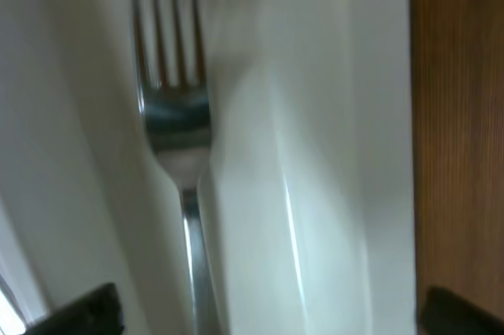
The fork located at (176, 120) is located 7 cm from the end effector's fingertips.
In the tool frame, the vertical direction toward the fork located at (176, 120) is up.
